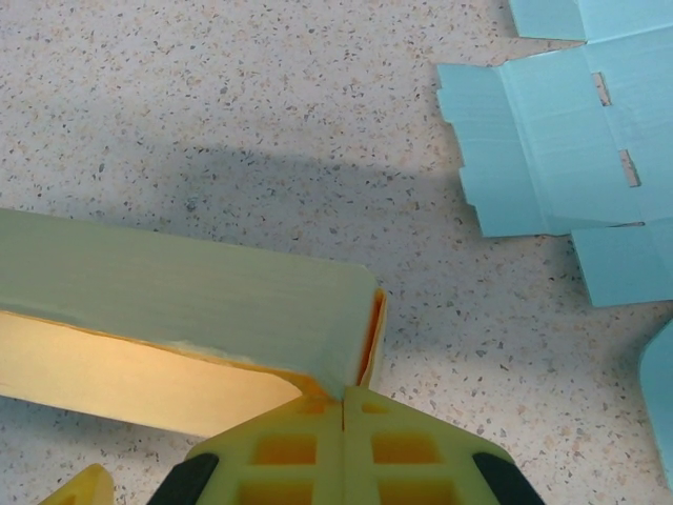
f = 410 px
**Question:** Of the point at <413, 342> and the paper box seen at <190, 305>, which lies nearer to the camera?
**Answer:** paper box seen at <190, 305>

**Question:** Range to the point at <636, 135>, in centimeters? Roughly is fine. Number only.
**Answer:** 20

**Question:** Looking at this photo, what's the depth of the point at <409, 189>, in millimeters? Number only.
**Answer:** 214

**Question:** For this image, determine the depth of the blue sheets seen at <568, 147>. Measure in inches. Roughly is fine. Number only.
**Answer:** 8

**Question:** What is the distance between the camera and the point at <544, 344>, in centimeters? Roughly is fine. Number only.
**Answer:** 19

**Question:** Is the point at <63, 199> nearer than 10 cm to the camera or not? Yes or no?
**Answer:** no

